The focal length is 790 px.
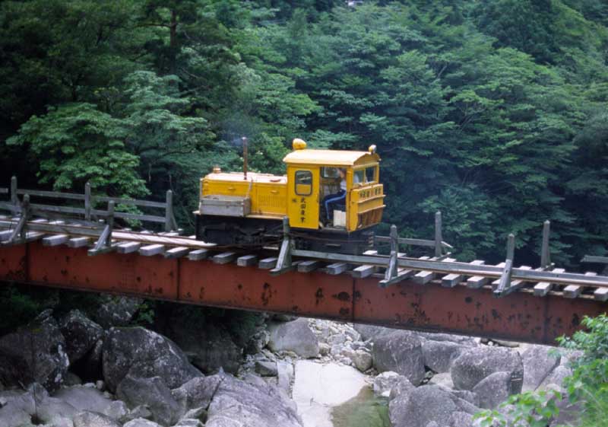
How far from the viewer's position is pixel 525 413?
809 cm

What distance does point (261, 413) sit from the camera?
70.2ft

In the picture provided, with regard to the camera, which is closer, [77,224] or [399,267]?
[399,267]

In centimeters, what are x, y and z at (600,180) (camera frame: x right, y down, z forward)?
(1426, -157, 3816)

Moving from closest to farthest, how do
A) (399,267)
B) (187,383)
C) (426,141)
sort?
(399,267) < (187,383) < (426,141)

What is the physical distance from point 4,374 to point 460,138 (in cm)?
2467

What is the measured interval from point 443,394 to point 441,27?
2687 cm

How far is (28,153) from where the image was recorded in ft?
90.9

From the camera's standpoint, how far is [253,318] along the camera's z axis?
29.1 m

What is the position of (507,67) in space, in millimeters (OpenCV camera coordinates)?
(10351, -7430, 40344)

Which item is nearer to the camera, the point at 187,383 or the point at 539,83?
the point at 187,383

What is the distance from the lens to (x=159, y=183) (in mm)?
29719

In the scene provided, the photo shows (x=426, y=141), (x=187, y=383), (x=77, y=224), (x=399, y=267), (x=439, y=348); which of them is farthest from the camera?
(x=426, y=141)

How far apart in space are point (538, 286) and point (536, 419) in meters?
6.55

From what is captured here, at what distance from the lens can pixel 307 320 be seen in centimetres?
3128

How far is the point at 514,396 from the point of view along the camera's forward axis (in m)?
7.90

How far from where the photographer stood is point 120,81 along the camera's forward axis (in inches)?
1155

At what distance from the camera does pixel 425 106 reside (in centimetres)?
3894

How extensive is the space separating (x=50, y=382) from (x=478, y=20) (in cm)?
3620

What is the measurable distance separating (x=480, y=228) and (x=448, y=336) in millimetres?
7845

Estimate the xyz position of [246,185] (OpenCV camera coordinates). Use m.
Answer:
(-1.28, -0.63, 17.72)

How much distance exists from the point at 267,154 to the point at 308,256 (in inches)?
550

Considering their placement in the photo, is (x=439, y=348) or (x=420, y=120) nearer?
(x=439, y=348)
